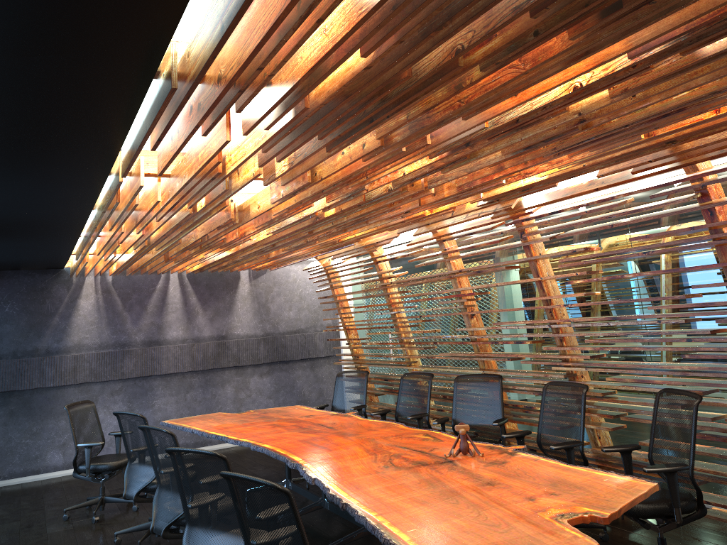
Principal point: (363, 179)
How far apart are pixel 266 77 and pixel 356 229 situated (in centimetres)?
467

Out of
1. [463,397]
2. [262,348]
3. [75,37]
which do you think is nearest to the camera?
[75,37]

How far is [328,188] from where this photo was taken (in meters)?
4.82

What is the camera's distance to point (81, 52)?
2.49 meters

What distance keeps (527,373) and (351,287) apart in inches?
237

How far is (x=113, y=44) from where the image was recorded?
245 cm

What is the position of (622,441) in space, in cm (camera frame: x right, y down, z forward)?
(269, 273, 648)

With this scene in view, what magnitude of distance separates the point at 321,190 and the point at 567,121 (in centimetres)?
202

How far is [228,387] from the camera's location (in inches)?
419

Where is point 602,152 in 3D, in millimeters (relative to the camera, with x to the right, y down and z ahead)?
(1657, -187, 4318)

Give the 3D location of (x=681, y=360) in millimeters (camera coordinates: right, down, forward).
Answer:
(3027, 1721, 5919)

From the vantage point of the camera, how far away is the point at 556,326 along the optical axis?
5.86 metres

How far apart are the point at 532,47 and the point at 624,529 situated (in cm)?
474

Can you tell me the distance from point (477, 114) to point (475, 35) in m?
0.93

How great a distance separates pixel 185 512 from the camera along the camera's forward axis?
13.2ft

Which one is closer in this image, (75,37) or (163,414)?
(75,37)

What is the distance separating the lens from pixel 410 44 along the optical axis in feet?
7.79

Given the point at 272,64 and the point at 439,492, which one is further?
the point at 439,492

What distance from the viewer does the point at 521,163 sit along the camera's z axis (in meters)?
4.46

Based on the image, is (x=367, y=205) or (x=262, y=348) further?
(x=262, y=348)

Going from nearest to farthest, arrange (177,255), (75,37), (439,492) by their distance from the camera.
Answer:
(75,37)
(439,492)
(177,255)

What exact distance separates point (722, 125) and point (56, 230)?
5.95 m

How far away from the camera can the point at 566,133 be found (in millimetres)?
3771
